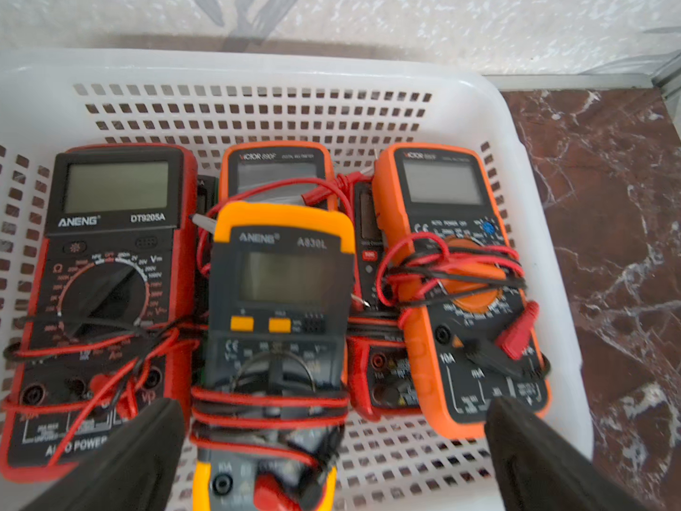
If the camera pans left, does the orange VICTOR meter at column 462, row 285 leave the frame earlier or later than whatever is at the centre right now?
earlier
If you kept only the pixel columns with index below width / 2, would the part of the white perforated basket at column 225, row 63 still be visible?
yes
